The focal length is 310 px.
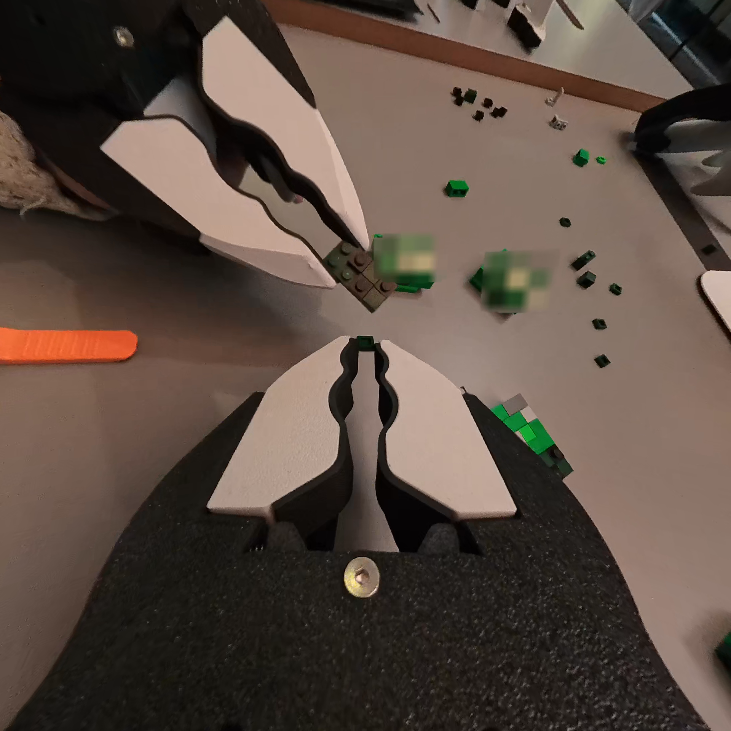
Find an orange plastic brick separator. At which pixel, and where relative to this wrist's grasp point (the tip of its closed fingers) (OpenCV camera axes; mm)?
(67, 345), offset (-141, 0, 2)

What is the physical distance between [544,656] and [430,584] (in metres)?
0.016

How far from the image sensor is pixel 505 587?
4.9cm

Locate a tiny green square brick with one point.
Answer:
(364, 342)

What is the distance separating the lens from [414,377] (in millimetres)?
102

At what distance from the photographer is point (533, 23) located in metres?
0.374

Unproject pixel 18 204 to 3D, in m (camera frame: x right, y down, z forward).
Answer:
(-0.182, -0.084, 0.161)

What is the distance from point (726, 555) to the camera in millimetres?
183

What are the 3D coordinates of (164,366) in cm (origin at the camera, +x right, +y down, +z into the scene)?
(-10.3, 0.0, 15.7)

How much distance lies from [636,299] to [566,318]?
0.085 meters

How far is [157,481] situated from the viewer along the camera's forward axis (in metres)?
0.137

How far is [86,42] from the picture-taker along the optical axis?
0.099m

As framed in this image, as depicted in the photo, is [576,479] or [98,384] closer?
[98,384]

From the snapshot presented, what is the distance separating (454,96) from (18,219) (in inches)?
15.35

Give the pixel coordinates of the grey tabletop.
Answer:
(198, 435)

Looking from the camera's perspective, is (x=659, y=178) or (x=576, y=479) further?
(x=659, y=178)

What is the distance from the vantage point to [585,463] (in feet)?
0.616

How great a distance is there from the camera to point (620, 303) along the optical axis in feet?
0.839

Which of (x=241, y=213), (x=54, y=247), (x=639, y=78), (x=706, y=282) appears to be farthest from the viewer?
(x=639, y=78)

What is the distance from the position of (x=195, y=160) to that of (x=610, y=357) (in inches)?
11.01
